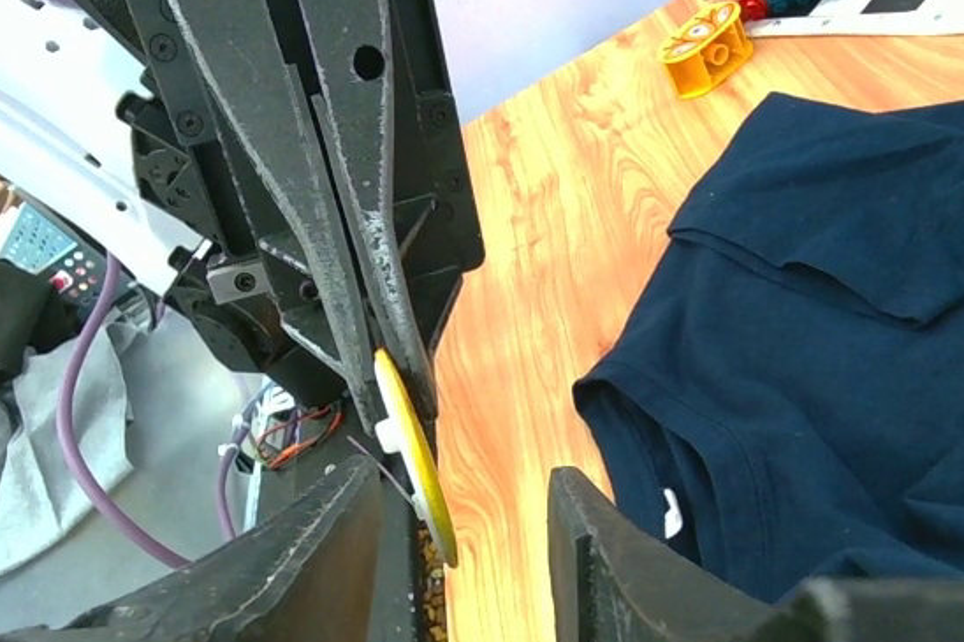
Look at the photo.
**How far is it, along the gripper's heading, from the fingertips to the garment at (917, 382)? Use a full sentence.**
The forward offset of the garment at (917, 382) from the gripper's fingertips along the gripper's axis is 11.8 centimetres.

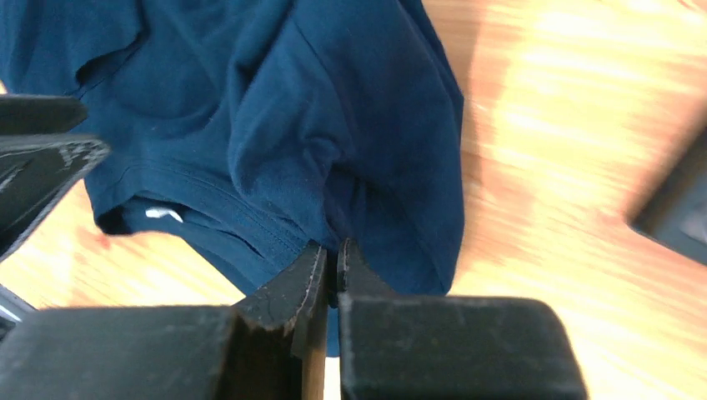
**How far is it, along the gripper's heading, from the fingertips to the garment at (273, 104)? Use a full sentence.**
The forward offset of the garment at (273, 104) from the gripper's fingertips along the gripper's axis is 5.9 centimetres.

